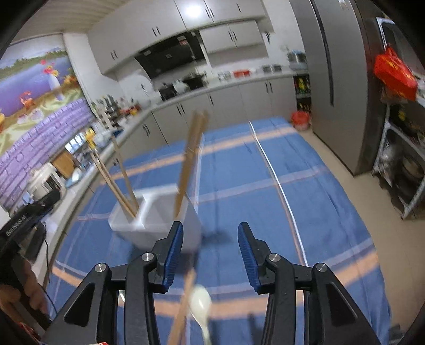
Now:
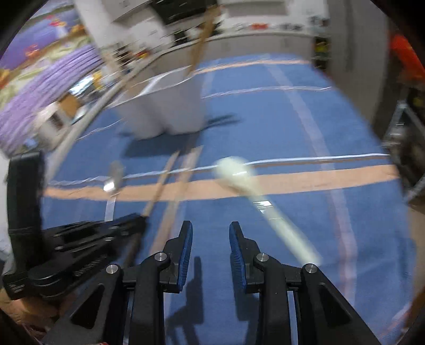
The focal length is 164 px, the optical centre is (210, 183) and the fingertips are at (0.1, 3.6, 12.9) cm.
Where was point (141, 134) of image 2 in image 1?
[139, 245]
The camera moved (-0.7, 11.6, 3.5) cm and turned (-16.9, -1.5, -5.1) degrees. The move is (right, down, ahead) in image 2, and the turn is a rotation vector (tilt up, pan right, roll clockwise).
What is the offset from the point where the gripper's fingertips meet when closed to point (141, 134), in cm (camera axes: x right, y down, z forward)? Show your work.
In image 1: (139, 245)
Lens distortion: too large to triangulate
Depth ≈ 27.6 cm
Right of the camera ≈ -12.8 cm
Down from the camera ≈ -9.2 cm
Offset = (right, down, depth) - fingertips = (-12.8, -9.2, 27.6) - (0.1, 3.6, 12.9) = (-12.9, -12.8, 14.7) cm
If I closed now, would that point be between the fingertips? no
